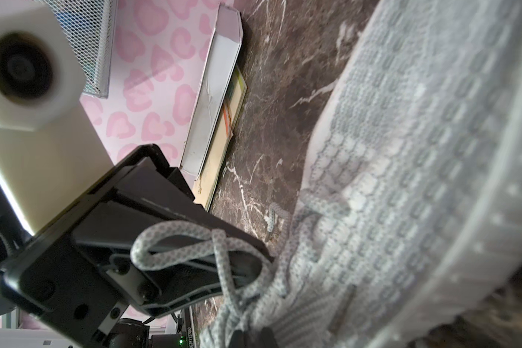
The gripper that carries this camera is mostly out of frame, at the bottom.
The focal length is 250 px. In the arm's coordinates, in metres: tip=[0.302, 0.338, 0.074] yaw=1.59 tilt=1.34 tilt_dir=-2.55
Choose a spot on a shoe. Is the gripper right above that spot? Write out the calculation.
Shoe: at (449, 132)
Where the gripper would land: (374, 346)
Error right in the picture ≈ 0.076 m
Error up in the picture ≈ 0.044 m
Picture right, in the arm's axes = (cos(yaw), sin(yaw)) = (cos(1.59), sin(1.59)) = (-0.019, 1.000)
Picture up, in the arm's axes = (-sin(yaw), cos(yaw)) = (-1.000, -0.019)
Move = error right · picture right + error up · picture up = 0.076 · (-0.019, 1.000) + 0.044 · (-1.000, -0.019) = (-0.045, 0.075) m
Goal = tip + move = (0.302, 0.338) + (-0.045, 0.075) = (0.257, 0.413) m
Length of the move = √((-0.045)² + 0.075²) = 0.087 m
Lined up (within 0.02 m)? 0.087 ≥ 0.02, so no
